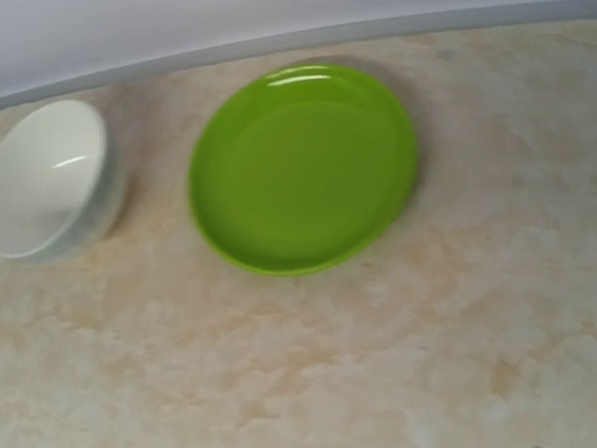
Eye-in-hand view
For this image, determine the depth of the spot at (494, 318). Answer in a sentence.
The depth is 10.4 in.
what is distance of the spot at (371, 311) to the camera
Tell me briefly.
Roughly 11.3 in from the viewpoint.
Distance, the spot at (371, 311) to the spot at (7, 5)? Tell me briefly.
15.3 in
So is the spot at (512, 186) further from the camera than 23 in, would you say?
Nope.
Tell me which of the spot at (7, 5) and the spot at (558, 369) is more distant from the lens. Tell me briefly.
The spot at (7, 5), by depth.
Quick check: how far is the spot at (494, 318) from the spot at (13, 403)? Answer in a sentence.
It's about 13.1 in.
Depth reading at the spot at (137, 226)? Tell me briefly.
14.2 in from the camera.
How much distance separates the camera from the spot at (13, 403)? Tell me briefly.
Approximately 13.1 in.
